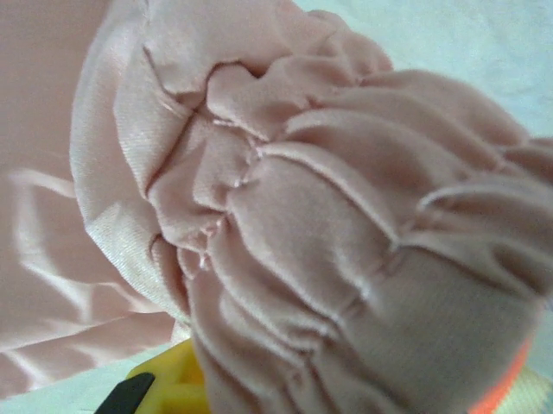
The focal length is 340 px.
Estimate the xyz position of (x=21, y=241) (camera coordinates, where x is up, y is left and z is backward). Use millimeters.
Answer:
(-24, 179, -240)

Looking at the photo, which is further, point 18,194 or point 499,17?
point 499,17

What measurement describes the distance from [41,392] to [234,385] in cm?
29.8

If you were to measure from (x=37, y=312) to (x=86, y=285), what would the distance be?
3.9 centimetres

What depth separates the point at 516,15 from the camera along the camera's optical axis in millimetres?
416

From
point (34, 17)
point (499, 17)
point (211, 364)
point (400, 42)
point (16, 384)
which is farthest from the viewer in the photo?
point (499, 17)

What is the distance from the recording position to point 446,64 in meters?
0.383

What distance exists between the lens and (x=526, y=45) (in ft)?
1.419

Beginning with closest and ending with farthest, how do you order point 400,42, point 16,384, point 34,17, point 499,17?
point 34,17, point 16,384, point 400,42, point 499,17

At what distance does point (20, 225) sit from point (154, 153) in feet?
0.667

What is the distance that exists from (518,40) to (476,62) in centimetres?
7.8

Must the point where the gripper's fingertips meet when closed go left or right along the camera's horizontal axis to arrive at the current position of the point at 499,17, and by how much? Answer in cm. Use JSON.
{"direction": "right", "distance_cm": 27.2}

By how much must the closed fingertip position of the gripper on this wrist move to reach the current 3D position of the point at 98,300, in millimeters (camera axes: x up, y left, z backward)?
(-35, 133, -161)

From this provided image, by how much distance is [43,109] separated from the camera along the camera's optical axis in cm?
23.7

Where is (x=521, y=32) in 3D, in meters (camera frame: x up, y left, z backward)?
(0.222, -0.314, -0.425)

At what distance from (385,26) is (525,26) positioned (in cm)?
22.5

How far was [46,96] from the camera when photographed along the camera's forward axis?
0.236 metres

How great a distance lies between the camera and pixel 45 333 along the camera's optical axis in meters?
0.247

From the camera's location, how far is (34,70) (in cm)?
23.1

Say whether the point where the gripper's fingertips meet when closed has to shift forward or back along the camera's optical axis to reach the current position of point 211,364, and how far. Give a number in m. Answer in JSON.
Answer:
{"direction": "back", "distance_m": 0.023}

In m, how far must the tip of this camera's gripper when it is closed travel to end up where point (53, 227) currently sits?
0.223

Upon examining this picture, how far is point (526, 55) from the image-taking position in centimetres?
43.6

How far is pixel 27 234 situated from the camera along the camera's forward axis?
0.241 meters

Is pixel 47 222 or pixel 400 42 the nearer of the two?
pixel 47 222

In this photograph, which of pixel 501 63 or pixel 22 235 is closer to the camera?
pixel 22 235

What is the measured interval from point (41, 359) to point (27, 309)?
0.047 meters

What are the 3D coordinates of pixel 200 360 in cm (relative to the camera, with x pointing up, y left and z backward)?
(-3.1, 1.5, -6.9)
